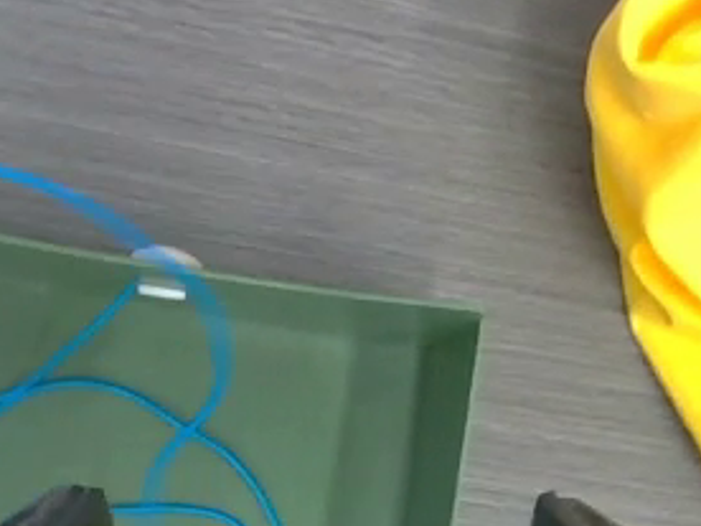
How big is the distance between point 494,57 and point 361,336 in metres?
0.117

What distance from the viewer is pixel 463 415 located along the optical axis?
28.5 cm

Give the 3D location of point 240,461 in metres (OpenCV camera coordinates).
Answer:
(-0.036, 0.065, 0.323)

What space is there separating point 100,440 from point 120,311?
0.043 m

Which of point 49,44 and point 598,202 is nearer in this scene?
point 49,44

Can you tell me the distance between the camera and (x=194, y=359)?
1.076ft

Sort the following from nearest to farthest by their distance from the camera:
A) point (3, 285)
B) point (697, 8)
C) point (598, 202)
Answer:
1. point (697, 8)
2. point (3, 285)
3. point (598, 202)

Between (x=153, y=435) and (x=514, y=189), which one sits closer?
(x=153, y=435)

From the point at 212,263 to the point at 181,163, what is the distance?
0.116 feet

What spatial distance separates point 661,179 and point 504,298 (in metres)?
0.077

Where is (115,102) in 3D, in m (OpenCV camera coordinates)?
(-0.079, -0.053, 0.345)

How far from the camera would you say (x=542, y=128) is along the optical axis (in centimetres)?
37.1

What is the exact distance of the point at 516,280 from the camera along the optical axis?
0.356m

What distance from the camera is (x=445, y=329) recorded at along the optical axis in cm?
30.3

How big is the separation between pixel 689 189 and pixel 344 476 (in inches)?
5.53

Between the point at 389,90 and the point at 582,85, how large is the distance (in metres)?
0.073

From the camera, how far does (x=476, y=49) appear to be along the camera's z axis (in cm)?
37.3

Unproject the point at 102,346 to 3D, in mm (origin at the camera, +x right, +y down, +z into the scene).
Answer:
(-81, 28, 324)

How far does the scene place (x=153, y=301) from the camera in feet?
1.076

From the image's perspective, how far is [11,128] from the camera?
0.336m

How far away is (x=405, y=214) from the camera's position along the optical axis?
354 mm

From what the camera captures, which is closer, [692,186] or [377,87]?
[692,186]

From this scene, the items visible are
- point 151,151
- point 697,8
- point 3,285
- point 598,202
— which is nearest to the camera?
point 697,8
